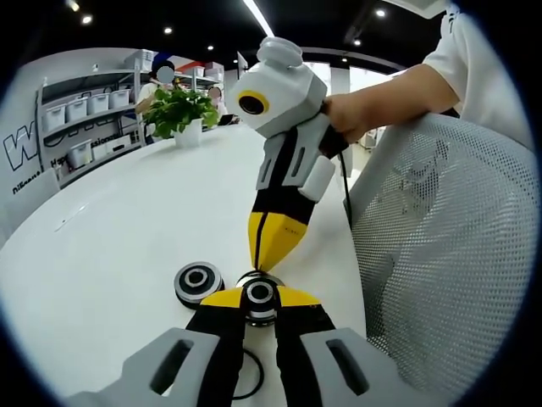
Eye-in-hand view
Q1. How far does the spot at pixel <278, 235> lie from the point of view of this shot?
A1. approximately 127 millimeters

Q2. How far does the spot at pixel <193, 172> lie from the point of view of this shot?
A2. approximately 418 millimeters

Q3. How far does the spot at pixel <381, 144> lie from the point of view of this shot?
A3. approximately 231 millimeters

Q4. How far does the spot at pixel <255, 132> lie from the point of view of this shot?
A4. approximately 1043 millimeters

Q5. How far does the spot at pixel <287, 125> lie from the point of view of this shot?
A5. approximately 151 millimeters

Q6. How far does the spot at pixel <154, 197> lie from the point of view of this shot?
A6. approximately 303 millimeters

